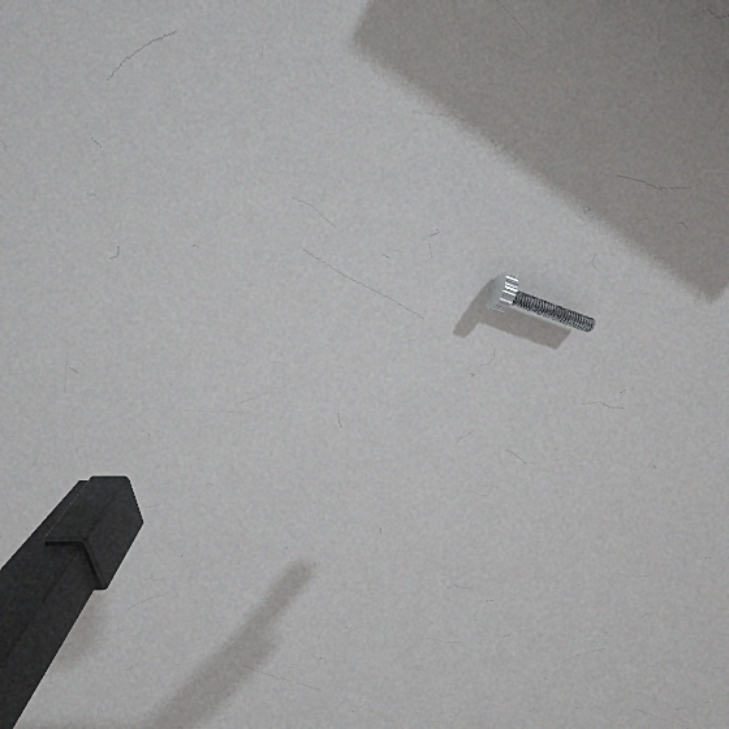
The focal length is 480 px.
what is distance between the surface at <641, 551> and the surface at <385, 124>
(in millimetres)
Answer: 243 millimetres
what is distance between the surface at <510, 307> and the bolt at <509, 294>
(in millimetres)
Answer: 19 millimetres
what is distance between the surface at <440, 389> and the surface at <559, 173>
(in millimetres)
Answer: 93 millimetres
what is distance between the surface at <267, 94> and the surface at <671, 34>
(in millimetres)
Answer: 125 millimetres
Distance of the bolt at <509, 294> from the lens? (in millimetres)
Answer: 169 millimetres
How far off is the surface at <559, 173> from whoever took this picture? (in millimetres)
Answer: 164 millimetres
